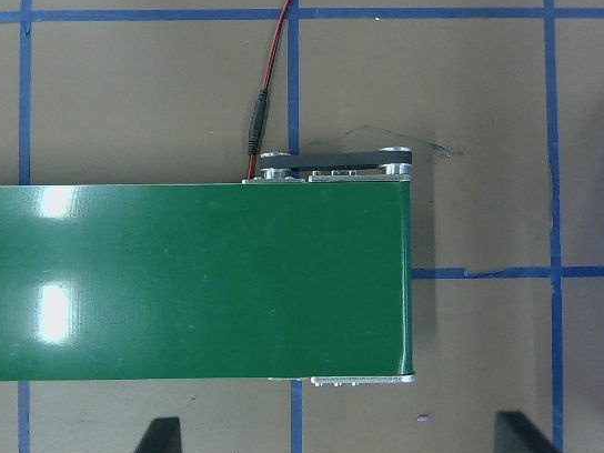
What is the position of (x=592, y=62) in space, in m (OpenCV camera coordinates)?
(0.270, -0.152, 0.477)

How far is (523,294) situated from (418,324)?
101 millimetres

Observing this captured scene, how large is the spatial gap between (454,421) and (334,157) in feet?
0.869

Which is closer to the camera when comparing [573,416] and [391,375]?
[391,375]

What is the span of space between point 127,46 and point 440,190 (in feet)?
1.032

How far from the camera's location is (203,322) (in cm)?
39.6

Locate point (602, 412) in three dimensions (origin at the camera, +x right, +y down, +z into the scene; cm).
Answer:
(27.7, 17.1, 47.0)

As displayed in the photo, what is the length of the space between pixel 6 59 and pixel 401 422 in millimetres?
488

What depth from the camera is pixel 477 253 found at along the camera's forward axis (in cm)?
47.1

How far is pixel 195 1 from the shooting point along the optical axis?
0.470m

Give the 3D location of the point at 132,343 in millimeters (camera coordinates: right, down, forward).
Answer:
(-130, 90, 394)

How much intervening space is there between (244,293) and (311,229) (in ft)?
0.236

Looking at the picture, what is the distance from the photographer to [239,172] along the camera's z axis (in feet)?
1.532

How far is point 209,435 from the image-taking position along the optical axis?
461mm

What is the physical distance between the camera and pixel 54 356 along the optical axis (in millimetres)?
392

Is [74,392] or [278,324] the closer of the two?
[278,324]

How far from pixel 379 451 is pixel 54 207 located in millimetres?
348

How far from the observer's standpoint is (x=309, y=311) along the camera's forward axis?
39.8cm

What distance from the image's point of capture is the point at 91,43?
0.467 meters

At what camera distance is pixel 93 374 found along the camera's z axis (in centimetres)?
39.1
